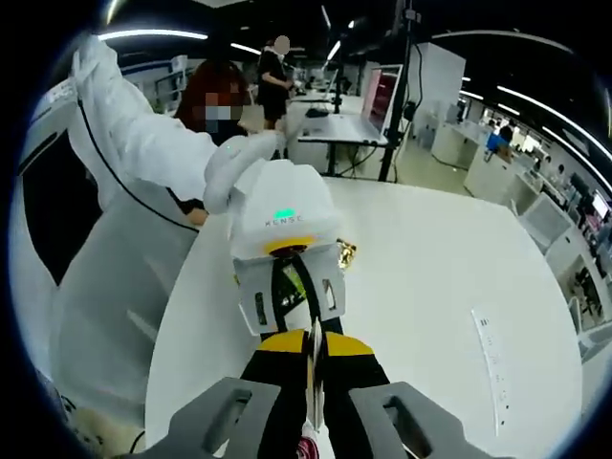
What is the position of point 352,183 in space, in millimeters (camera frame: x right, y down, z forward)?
(103, -170, 597)

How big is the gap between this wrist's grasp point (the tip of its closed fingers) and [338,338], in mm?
25

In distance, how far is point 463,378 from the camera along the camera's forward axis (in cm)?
21.0

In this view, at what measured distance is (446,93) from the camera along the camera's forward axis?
2.709 m

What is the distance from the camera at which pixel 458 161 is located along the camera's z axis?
294.4cm

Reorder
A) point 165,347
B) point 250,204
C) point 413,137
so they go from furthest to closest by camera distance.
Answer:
point 413,137, point 165,347, point 250,204

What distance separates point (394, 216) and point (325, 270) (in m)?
0.390

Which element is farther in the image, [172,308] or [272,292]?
[172,308]

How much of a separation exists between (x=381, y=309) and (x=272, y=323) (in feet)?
0.723

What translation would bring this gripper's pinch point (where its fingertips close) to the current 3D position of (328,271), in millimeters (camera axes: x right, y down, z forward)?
(-3, -29, 35)

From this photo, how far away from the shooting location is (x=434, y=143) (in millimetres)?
3072

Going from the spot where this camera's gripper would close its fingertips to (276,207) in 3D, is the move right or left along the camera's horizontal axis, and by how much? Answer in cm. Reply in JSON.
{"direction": "left", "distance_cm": 3.2}

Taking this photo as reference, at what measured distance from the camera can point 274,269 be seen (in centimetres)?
15.9

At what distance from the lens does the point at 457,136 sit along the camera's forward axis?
266.2 cm

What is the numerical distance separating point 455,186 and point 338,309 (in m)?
3.214

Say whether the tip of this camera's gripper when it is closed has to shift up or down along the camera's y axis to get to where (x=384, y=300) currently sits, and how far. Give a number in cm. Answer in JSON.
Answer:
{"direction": "down", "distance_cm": 5.1}

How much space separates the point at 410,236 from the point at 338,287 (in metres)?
0.350

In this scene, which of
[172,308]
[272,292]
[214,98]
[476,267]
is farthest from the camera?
[214,98]

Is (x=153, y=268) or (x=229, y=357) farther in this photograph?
(x=153, y=268)

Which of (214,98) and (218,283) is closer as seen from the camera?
(218,283)

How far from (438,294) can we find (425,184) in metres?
2.516

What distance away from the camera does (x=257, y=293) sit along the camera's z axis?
0.154 m

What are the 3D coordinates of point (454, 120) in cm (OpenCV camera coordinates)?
(261.8, -226.9, 274.5)

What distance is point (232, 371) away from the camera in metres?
0.220

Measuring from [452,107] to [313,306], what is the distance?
14.265 feet

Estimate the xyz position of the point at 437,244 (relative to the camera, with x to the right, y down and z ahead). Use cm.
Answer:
(28.9, 1.4, 43.3)

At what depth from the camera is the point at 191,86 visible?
1.391ft
